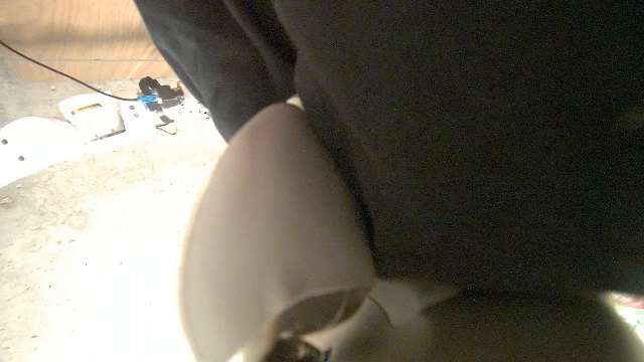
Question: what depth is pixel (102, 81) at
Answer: Approx. 0.678 metres.

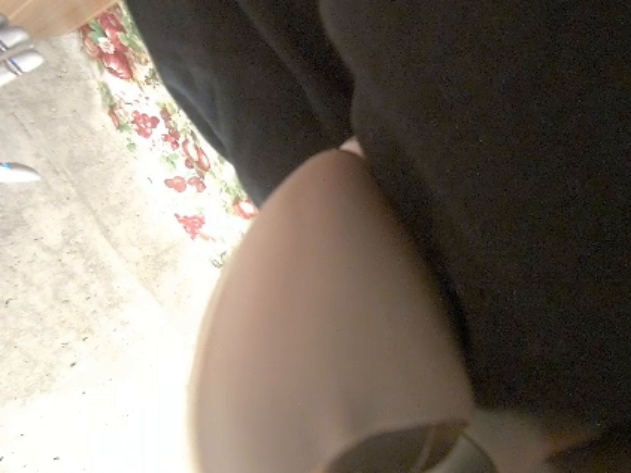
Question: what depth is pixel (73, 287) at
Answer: Approx. 1.114 metres.

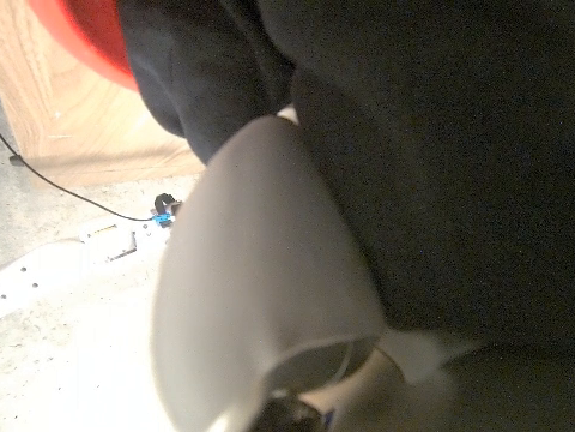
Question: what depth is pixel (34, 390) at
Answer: Approx. 0.680 metres.

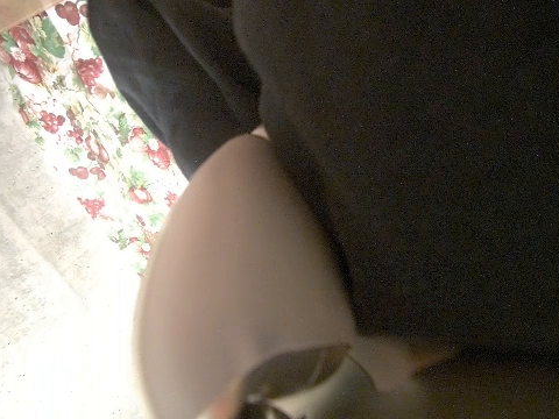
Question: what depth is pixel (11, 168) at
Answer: Approx. 0.968 metres.

